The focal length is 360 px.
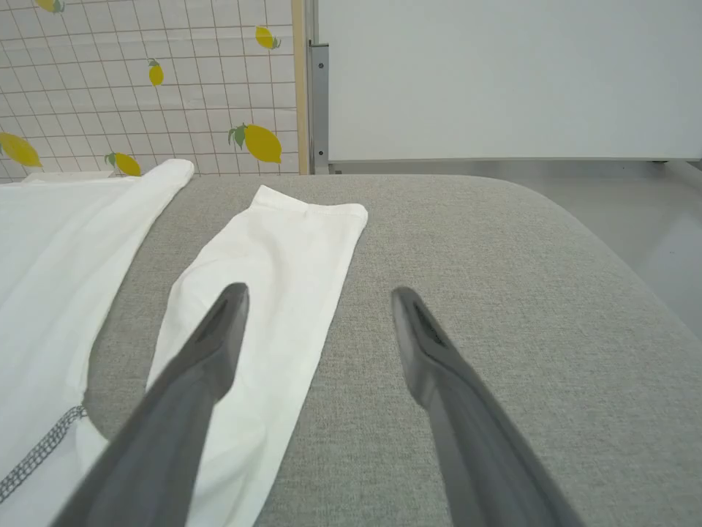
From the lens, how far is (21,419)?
0.15m

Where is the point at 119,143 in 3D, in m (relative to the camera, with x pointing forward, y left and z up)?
(0.740, 0.516, 0.270)

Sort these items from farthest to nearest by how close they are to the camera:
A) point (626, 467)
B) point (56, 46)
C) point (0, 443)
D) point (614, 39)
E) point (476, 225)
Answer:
point (614, 39) > point (56, 46) > point (476, 225) > point (626, 467) > point (0, 443)

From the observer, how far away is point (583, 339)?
0.23 metres

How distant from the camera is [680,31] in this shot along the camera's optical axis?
86.7 centimetres

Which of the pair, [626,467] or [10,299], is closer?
[626,467]

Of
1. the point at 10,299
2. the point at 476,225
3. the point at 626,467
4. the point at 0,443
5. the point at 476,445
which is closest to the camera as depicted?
the point at 476,445

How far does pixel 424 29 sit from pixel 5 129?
0.96 metres

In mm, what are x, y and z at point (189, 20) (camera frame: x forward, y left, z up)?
(610, 291, 443)

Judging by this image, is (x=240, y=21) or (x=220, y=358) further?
(x=240, y=21)

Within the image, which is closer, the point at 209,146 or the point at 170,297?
the point at 170,297

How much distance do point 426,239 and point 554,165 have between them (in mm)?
971

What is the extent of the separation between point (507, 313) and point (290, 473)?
0.522 ft

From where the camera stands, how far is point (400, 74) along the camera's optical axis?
2.858ft

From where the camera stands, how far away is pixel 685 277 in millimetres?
803

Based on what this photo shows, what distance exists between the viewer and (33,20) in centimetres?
57.5

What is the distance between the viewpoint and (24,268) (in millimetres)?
217

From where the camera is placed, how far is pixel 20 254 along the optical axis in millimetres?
228

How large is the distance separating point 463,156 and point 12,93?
1080 mm

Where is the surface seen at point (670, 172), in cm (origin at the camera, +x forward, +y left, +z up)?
(117.0, -96.0, 27.5)

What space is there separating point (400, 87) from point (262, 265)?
803mm

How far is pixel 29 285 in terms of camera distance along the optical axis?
0.20 meters

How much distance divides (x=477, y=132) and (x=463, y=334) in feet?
2.95
